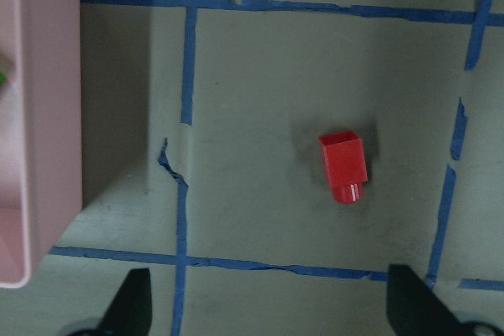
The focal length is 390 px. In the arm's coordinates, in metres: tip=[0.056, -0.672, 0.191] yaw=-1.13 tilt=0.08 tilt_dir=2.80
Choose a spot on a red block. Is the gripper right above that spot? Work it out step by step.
Red block: at (345, 166)
Spot straight below the gripper: (264, 168)
Offset right in the picture ~ 0.066 m
Offset up in the picture ~ 0.010 m
Picture right, in the arm's axes = (cos(yaw), sin(yaw)) = (cos(-1.13), sin(-1.13)) = (0.427, -0.904)
Picture up, in the arm's axes = (-sin(yaw), cos(yaw)) = (0.904, 0.427)
Move = offset right * picture right + offset up * picture up = 0.066 * (0.427, -0.904) + 0.010 * (0.904, 0.427) = (0.037, -0.055) m
New position = tip + move = (0.056, -0.672) + (0.037, -0.055) = (0.093, -0.727) m
Length of the move = sqrt(0.037**2 + (-0.055)**2) = 0.066 m
Lined up (within 0.02 m)? 0.066 >= 0.02, so no
